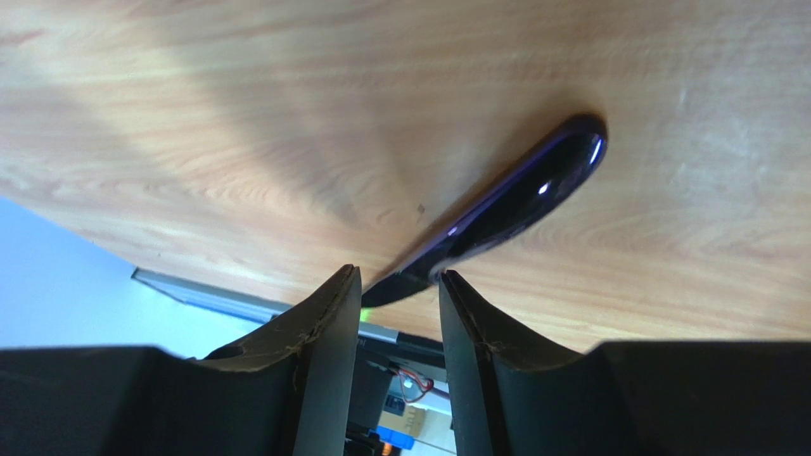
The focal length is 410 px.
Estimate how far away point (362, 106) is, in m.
0.099
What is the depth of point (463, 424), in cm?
9.2
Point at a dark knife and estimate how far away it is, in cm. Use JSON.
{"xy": [522, 197], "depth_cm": 10.4}
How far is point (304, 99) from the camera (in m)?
0.103
